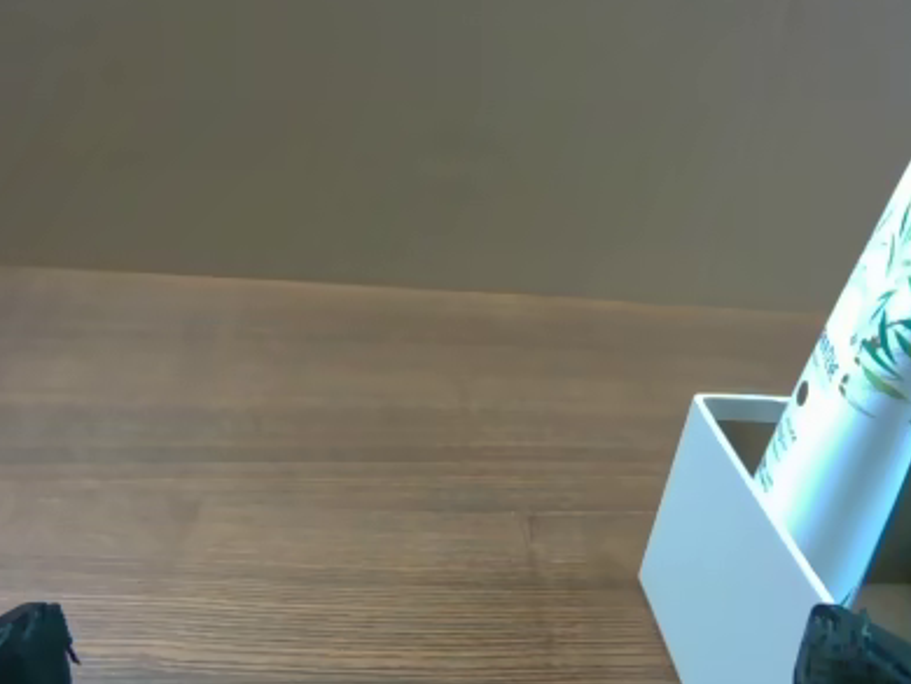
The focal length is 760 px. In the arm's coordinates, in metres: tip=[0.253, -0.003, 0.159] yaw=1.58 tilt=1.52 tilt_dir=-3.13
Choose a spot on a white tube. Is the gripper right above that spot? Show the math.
White tube: at (849, 430)
Spot straight below the gripper: below the picture
Offset right in the picture ≈ 0.129 m
Offset up in the picture ≈ 0.126 m
Picture right, in the arm's axes = (cos(yaw), sin(yaw)) = (cos(1.58), sin(1.58)) = (-0.009, 1.000)
Picture up, in the arm's axes = (-sin(yaw), cos(yaw)) = (-1.000, -0.009)
Move = offset right × picture right + offset up × picture up = 0.129 × (-0.009, 1.000) + 0.126 × (-1.000, -0.009) = (-0.127, 0.128) m
Goal = tip + move = (0.253, -0.003) + (-0.127, 0.128) = (0.126, 0.125) m
Distance to move = √((-0.127)² + 0.128²) = 0.180 m
Lined up (within 0.02 m)? 0.180 ≥ 0.02, so no
